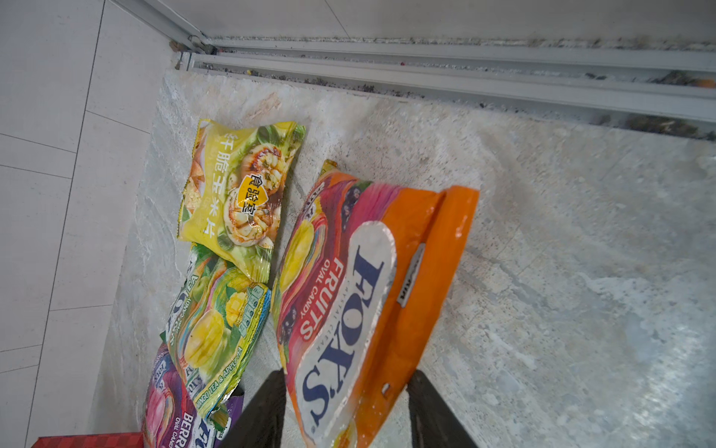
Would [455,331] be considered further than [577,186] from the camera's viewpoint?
Yes

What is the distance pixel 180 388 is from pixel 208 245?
0.494ft

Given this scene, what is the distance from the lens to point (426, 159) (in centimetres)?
17.4

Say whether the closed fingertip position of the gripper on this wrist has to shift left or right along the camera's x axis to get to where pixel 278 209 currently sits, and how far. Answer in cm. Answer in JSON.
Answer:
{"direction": "left", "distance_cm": 6.0}

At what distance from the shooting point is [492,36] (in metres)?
0.185

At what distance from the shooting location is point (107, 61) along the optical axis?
374mm

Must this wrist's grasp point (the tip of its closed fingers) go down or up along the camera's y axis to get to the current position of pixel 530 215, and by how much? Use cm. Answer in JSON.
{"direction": "up", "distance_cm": 6.2}

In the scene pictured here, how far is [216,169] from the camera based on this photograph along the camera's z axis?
0.734 feet

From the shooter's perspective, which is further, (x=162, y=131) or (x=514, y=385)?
(x=162, y=131)

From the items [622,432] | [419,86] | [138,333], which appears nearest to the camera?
[622,432]

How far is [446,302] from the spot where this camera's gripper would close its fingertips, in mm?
92

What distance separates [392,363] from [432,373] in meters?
0.102

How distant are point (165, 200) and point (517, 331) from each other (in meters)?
0.444

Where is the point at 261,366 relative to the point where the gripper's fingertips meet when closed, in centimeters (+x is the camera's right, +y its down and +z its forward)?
(-8.3, 6.6, 14.7)

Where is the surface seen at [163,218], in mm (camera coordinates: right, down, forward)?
(-272, -25, 370)

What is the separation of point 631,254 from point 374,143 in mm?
157

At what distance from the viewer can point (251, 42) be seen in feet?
1.093

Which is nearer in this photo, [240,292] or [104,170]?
[240,292]

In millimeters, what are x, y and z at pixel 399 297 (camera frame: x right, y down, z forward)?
(17, 19, 83)

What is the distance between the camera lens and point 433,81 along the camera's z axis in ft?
0.637

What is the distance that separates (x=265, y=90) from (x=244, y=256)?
0.554 feet

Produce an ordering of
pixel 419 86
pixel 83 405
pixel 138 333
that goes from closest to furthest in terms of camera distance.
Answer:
pixel 419 86, pixel 138 333, pixel 83 405

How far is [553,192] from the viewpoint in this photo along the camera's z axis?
13.6 centimetres

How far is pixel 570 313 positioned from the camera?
130 mm

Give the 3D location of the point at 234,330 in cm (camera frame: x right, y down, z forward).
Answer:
(-9.8, 7.6, 21.8)

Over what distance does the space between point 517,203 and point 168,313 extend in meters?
0.415

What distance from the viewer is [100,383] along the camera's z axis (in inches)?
18.45
